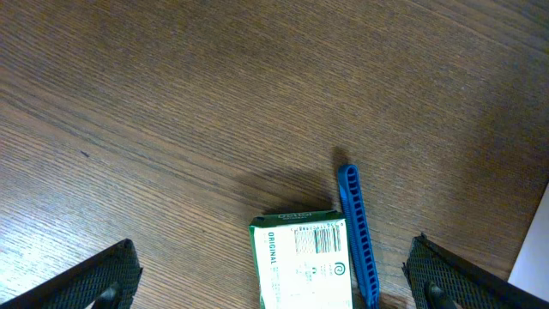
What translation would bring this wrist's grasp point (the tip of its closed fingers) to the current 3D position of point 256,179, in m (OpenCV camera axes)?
(-0.011, -0.018, 0.086)

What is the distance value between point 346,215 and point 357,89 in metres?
0.081

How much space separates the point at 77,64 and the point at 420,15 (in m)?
0.226

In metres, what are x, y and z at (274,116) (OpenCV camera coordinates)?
(-0.001, -0.025, 0.181)

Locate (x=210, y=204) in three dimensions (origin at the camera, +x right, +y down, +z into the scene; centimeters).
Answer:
(-4.2, 3.2, 18.2)

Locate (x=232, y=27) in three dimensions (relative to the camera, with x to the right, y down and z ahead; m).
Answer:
(-0.028, -0.083, 0.180)

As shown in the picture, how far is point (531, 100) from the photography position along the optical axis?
0.181 metres

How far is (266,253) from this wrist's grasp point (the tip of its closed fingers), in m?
0.063

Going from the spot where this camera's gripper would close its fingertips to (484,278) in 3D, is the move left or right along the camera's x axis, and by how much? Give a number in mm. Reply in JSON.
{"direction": "right", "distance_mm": 50}

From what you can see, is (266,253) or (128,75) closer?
(266,253)

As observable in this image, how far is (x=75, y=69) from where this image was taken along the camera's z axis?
18.0cm

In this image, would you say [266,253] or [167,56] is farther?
[167,56]

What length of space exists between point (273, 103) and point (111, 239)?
0.139 meters

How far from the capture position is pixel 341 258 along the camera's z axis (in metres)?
0.155

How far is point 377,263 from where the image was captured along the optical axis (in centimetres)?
18.3

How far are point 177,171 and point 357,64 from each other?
0.445 feet

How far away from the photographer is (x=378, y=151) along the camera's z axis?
18.2 cm

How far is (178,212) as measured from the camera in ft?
0.596

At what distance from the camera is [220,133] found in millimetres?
181

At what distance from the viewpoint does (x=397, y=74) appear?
0.181 m

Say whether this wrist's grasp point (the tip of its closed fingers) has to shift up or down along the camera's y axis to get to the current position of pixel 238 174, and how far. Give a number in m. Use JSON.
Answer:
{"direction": "up", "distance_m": 0.021}

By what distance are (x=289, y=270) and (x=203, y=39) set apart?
0.497 ft

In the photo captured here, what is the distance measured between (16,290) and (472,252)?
11.88 inches

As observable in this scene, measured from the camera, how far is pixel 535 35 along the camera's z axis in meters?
0.181
